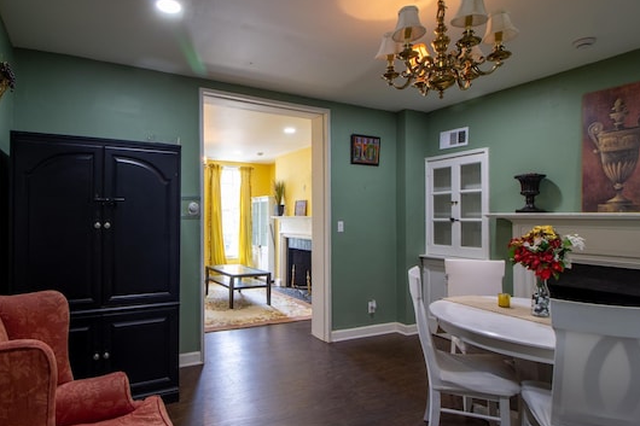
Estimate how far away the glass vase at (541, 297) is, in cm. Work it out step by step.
Edges: (540, 277), (540, 317)
Physical span ≈ 23.0 cm
Apparent span = 317 − 277 = 40 px
Focal length ≈ 360 px
Depth = focal length × physical span ÷ apparent span = 360 × 23.0 ÷ 40 = 207.0 cm
